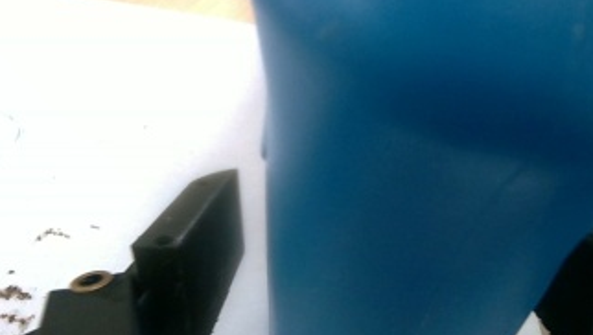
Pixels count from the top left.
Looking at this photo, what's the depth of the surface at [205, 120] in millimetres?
284 millimetres.
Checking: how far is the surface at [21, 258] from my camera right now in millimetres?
That's 192 millimetres.
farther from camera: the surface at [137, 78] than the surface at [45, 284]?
yes
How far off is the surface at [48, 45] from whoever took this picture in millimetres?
About 348 millimetres.
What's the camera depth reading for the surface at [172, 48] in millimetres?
Maybe 361 millimetres.
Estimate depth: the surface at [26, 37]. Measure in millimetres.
It's roughly 354 millimetres from the lens.
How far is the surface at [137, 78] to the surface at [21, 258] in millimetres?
That's roughly 169 millimetres.
